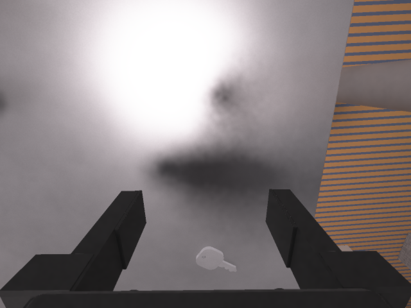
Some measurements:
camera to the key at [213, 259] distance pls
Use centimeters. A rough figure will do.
21 centimeters.
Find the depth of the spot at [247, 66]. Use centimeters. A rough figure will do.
14 centimeters.
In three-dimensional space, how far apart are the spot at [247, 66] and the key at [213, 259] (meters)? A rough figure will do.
0.20 meters.
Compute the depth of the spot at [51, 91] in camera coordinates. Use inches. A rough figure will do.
6 inches.
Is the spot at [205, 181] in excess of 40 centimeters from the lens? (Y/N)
N.
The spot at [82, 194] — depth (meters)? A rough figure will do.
0.18 meters.
